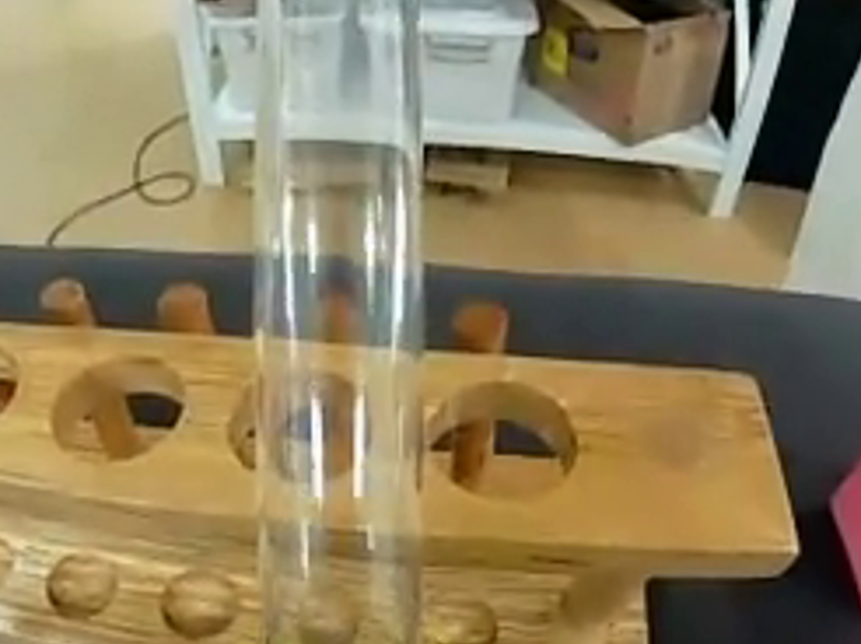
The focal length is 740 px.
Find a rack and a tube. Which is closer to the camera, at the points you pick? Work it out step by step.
Rack: pixel (544, 131), depth ≈ 138.4 cm
Tube: pixel (334, 134), depth ≈ 8.9 cm
Depths: 8.9 < 138.4
Closer to the camera: tube
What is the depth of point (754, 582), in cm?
17.7
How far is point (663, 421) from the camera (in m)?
0.11
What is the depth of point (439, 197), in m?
1.52
